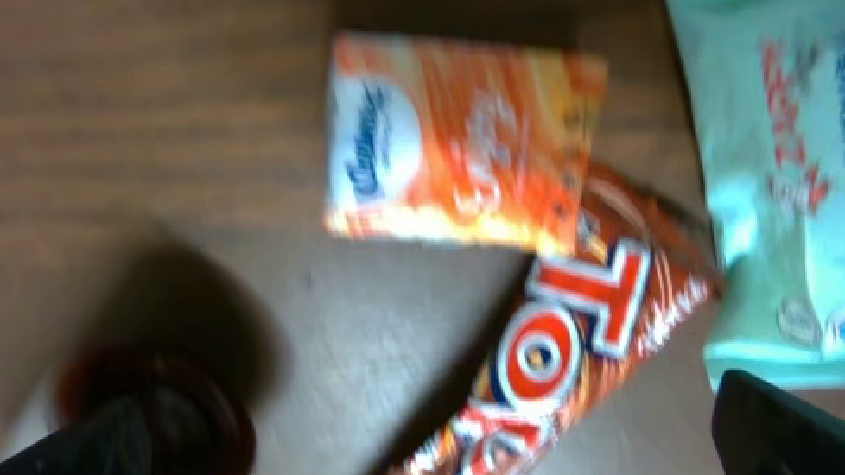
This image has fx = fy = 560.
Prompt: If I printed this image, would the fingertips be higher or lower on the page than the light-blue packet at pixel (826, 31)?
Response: In the image, the fingertips appear lower than the light-blue packet at pixel (826, 31).

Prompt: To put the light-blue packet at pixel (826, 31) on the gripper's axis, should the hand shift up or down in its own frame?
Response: Shift up.

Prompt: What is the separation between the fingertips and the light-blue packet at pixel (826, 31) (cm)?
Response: 14.0cm from the fingertips.

